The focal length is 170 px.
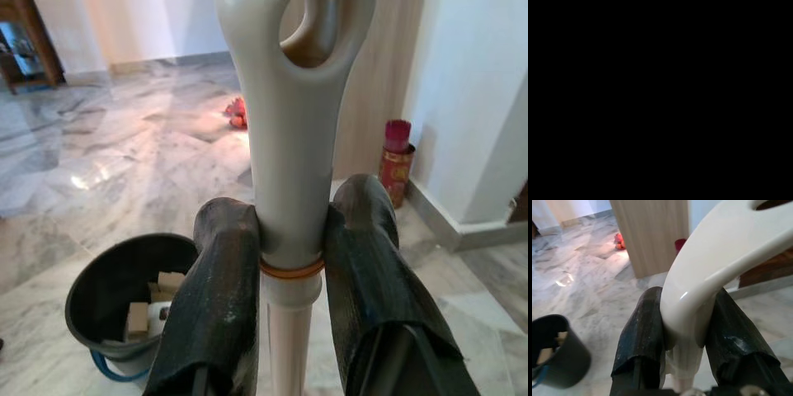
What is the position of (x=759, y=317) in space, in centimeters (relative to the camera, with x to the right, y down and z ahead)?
(51.2, 11.9, 87.8)

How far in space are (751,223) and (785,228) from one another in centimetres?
1.2

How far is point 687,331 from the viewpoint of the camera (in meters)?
0.06

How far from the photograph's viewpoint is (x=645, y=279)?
128.6cm

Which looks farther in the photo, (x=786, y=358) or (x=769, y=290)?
(x=769, y=290)

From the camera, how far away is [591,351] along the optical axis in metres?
0.92

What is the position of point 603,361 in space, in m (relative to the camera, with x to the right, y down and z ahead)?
(-0.317, 0.355, 0.886)

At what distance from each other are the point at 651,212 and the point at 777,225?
104.1cm

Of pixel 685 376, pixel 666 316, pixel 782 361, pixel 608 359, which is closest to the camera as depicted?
pixel 666 316

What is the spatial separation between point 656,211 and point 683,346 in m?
1.05

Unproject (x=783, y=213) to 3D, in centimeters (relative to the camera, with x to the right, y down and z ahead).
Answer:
(4.4, -2.9, 6.0)

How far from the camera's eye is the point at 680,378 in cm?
10.6

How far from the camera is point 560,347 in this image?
729 mm

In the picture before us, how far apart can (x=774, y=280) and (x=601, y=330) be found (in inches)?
41.37

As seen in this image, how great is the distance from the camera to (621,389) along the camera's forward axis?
7.8 centimetres

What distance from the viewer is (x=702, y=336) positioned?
0.07 metres

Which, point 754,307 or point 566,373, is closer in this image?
point 566,373

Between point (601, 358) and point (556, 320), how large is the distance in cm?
30.2

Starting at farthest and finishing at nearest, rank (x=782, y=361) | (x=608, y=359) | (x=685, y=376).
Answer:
(x=608, y=359)
(x=782, y=361)
(x=685, y=376)

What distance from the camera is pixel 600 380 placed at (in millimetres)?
840

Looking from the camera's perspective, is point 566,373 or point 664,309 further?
point 566,373

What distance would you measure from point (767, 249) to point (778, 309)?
3.338 ft

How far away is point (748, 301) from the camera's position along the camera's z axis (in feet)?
3.14
